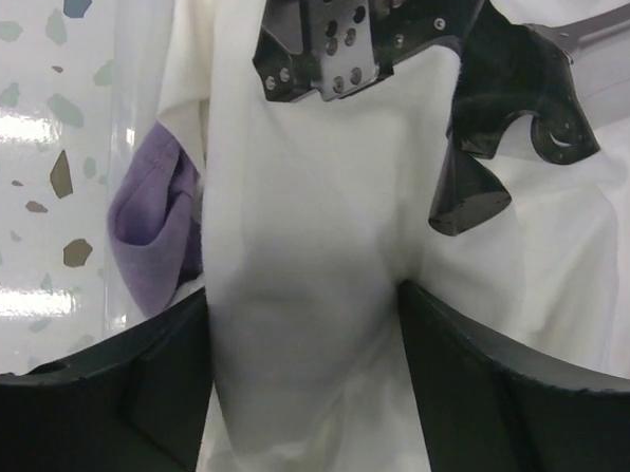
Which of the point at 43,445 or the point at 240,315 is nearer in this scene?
the point at 43,445

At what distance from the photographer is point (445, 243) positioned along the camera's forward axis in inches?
5.15

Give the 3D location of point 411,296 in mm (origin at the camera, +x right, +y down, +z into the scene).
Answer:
(30, 19, 130)

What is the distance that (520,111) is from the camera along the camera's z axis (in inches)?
5.27

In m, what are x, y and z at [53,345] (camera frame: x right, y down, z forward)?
(-0.161, 0.068, 0.252)

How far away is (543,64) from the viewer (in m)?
0.132

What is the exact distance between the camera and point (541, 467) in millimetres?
61

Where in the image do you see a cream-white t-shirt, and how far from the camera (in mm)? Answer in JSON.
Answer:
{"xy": [317, 193], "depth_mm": 126}

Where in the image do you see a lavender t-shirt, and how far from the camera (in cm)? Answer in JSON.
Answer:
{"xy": [148, 226], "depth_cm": 14.1}

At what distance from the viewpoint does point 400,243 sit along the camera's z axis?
134 mm

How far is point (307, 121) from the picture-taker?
124mm

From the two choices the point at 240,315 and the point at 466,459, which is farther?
the point at 240,315

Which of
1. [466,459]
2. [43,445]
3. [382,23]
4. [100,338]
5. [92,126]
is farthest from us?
[100,338]

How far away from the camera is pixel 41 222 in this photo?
236 mm

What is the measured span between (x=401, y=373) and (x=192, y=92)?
0.123m

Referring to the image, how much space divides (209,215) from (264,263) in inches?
0.86

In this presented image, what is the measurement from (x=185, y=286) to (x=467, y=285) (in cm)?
10.5

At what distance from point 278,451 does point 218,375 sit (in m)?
0.037

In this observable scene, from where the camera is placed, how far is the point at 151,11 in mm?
134
